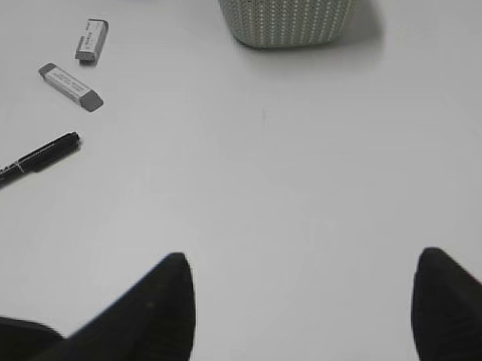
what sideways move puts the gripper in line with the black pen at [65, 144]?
18.8 centimetres to the left

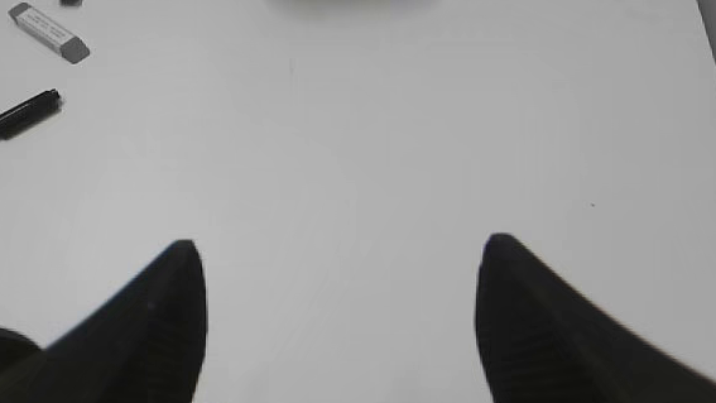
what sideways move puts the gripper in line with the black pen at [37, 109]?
19.1 centimetres to the left

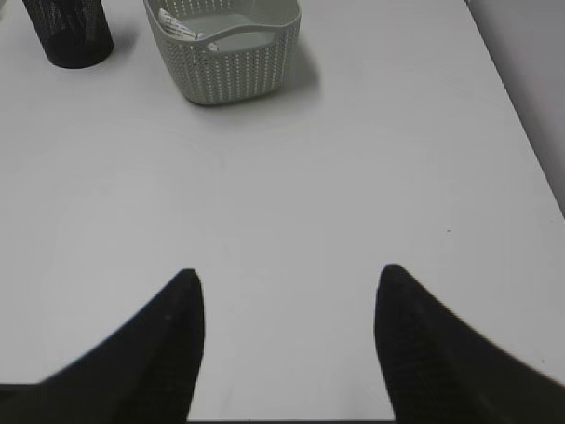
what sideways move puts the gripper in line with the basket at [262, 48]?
2.2 centimetres to the left

